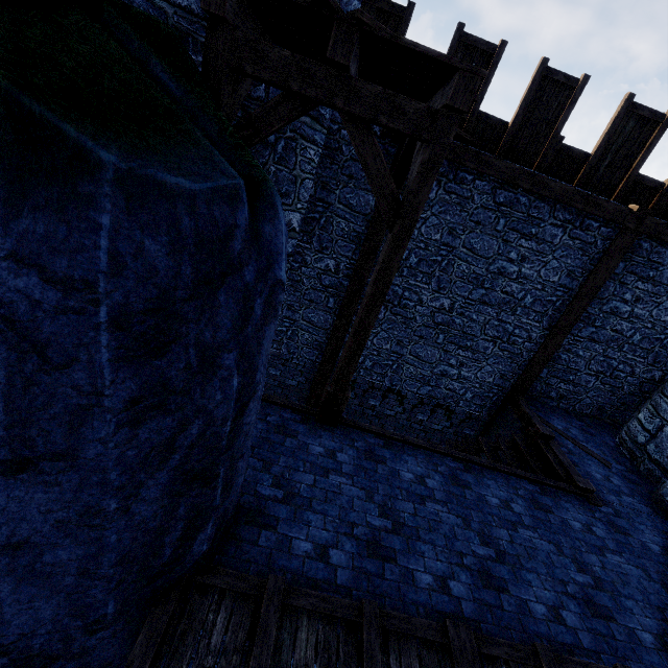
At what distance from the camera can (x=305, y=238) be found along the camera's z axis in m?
7.81

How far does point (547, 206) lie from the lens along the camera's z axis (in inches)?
283

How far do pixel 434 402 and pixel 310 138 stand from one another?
24.1 ft

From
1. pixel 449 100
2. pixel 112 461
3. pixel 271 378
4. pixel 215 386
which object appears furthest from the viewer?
pixel 271 378

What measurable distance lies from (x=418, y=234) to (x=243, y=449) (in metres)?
6.06

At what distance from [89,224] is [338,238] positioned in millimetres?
6057

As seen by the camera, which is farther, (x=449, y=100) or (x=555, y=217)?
(x=555, y=217)

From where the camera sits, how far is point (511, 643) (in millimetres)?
3592

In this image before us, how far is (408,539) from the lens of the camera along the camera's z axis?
4332mm

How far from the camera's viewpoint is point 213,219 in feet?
9.02

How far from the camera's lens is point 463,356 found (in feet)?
29.1

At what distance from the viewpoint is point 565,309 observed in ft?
26.7

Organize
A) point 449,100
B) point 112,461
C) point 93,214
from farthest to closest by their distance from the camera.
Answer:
point 449,100 → point 112,461 → point 93,214

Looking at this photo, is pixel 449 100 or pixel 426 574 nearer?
pixel 449 100

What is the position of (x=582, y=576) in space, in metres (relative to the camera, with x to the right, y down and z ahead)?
(3.49, 3.40, 4.68)

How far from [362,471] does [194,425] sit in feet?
9.86

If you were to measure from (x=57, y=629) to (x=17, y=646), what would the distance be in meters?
0.24

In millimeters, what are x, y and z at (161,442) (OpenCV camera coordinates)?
(-1416, 886, 2738)

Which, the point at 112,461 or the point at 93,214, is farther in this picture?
the point at 112,461

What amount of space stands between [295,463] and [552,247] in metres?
7.24

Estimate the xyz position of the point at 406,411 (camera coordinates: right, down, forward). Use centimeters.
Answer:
(212, 227, 977)

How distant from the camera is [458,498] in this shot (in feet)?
17.1

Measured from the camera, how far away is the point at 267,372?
373 inches
